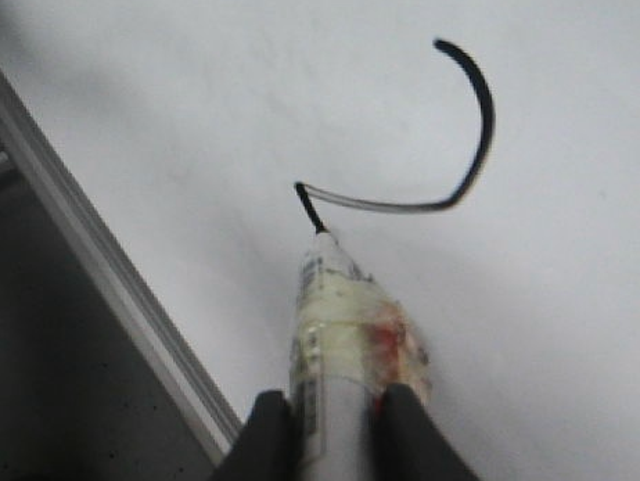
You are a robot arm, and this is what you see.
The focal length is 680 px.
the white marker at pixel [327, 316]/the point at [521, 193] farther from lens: the point at [521, 193]
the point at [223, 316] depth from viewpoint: 9.3 in
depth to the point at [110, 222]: 10.3 in
